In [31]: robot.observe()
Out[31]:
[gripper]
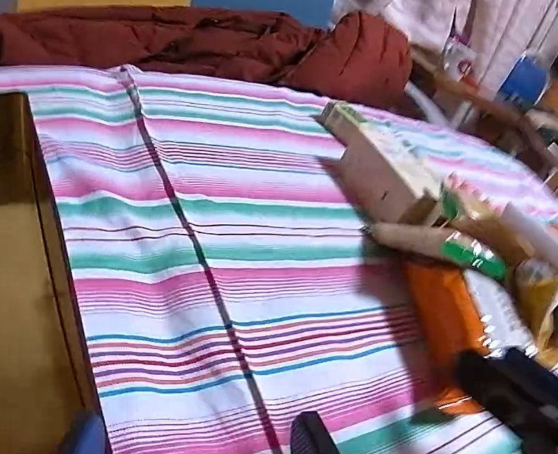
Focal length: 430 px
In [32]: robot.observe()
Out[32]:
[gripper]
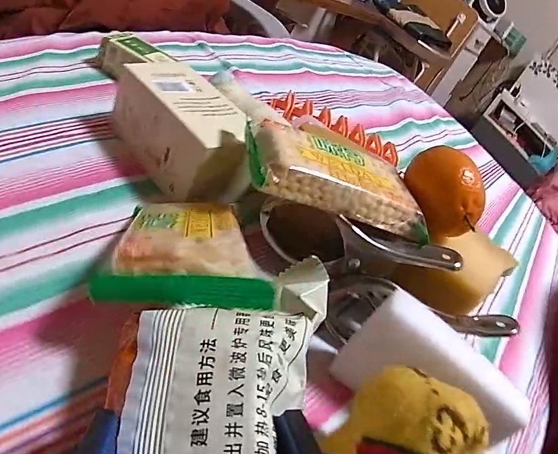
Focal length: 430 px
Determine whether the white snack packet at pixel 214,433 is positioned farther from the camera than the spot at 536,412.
no
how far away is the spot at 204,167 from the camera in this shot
~0.221 m
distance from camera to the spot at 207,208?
~0.203 m
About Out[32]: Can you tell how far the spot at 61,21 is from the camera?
~0.501 m
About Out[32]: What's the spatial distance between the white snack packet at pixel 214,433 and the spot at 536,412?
~0.309 m
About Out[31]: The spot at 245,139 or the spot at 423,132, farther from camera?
the spot at 423,132
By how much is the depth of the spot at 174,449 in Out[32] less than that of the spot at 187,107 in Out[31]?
0.299 m
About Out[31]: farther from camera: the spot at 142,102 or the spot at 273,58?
the spot at 273,58
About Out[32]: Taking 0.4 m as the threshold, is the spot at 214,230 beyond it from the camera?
no
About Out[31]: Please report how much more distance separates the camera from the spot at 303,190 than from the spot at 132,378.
~0.176 m
